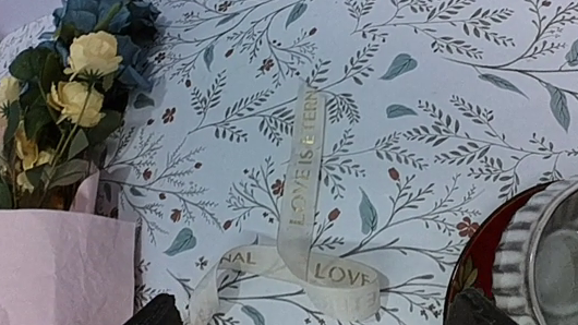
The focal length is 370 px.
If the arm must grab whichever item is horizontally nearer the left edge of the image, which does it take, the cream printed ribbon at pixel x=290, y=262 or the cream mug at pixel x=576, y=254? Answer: the cream printed ribbon
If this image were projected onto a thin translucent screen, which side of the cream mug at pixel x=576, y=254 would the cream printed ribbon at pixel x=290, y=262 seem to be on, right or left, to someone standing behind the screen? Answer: right
